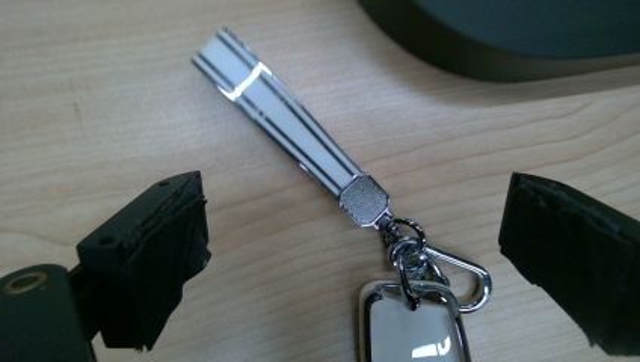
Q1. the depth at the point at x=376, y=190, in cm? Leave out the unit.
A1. 12.2

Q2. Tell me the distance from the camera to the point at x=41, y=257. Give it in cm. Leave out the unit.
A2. 12.8

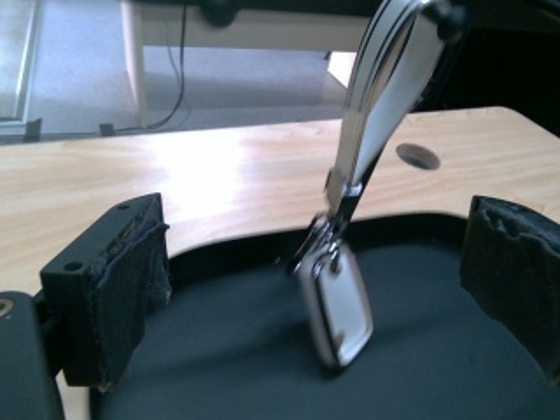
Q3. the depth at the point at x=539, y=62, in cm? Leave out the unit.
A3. 116.3

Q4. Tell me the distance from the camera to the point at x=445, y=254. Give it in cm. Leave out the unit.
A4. 29.4

